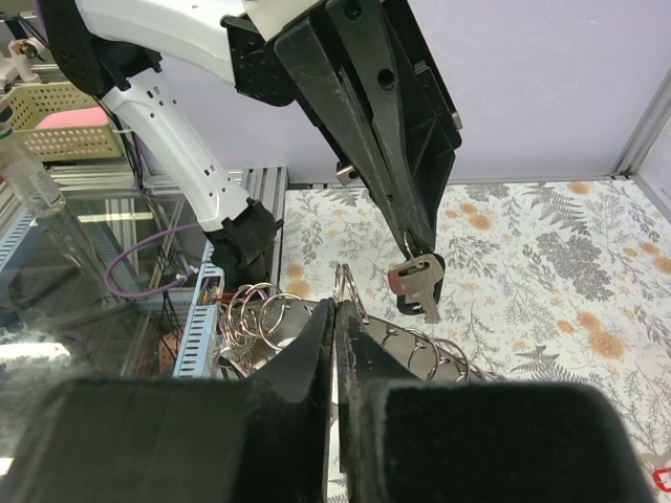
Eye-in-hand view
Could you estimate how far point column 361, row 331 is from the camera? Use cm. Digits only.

11.1

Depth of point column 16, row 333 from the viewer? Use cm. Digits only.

59.7

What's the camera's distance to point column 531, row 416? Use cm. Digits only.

3.2

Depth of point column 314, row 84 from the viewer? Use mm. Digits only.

194

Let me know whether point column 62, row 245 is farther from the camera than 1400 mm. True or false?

false

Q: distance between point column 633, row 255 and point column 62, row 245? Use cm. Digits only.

99.0

